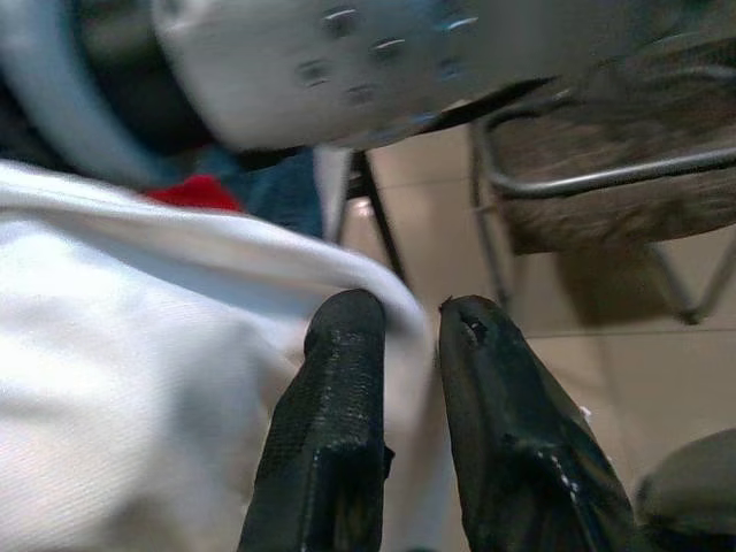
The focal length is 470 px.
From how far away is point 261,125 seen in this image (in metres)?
0.12

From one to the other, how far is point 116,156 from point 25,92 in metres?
0.02

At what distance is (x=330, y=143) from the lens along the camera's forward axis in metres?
0.13

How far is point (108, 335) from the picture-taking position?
0.09 m

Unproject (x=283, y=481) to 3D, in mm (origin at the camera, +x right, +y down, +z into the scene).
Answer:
(-11, 25, 57)

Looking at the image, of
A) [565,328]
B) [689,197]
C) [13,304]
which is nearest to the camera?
[13,304]

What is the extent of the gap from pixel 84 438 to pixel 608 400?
89.0 centimetres

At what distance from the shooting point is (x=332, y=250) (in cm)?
9.6

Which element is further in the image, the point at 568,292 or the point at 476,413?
the point at 568,292

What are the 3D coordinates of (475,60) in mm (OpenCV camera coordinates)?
(23, -47, 100)

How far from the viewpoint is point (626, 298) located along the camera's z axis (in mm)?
878

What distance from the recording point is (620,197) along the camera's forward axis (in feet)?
1.95

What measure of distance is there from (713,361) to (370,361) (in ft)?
3.14

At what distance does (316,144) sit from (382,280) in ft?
0.17

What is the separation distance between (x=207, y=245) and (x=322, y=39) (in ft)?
0.16

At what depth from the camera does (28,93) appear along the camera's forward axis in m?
0.10

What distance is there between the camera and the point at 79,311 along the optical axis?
0.09 m

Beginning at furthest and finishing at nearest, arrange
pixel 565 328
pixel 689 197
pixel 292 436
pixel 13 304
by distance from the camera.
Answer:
1. pixel 565 328
2. pixel 689 197
3. pixel 13 304
4. pixel 292 436

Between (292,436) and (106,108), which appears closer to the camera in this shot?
(292,436)

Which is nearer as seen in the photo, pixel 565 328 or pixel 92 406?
pixel 92 406

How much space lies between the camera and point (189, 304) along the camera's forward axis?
0.10 meters

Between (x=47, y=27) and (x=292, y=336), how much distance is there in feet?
0.29

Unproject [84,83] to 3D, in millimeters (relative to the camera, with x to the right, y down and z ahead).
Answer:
(-68, -46, 108)
